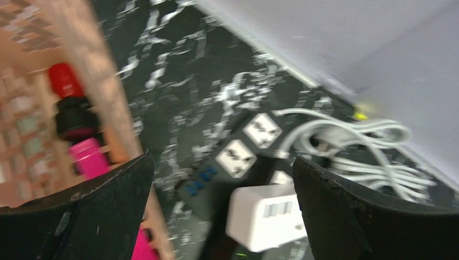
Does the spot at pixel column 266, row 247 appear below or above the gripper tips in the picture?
Below.
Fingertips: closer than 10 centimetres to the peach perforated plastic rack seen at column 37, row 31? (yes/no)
No.
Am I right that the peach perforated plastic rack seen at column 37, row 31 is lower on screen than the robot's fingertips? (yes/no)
No.
